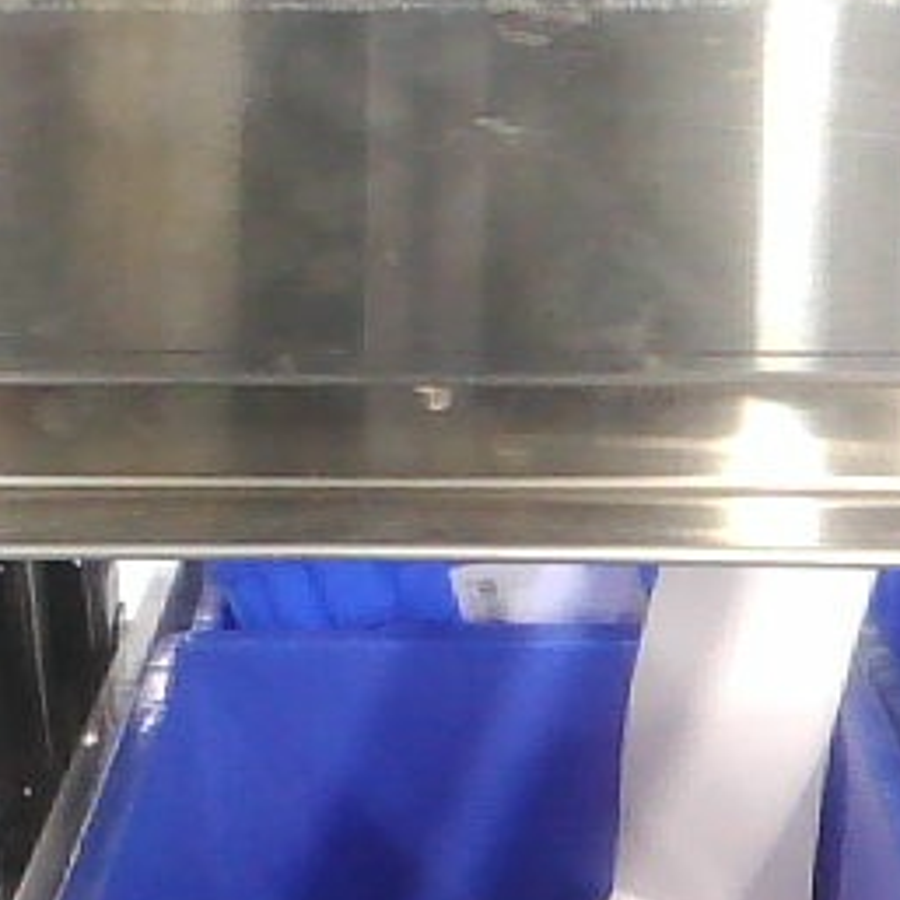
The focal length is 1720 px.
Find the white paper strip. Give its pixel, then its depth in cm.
(744, 674), 84.2 cm
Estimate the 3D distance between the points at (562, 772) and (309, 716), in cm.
13.4
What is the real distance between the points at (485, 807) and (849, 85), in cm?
70.2
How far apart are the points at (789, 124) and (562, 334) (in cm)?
4.7
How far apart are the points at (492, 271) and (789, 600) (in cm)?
60.9
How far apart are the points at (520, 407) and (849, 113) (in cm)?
8.0
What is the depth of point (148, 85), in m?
0.263
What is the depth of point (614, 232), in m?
0.267
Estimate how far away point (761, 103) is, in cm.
26.0
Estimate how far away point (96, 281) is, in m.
0.272
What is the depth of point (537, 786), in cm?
89.2
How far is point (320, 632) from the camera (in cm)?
92.3
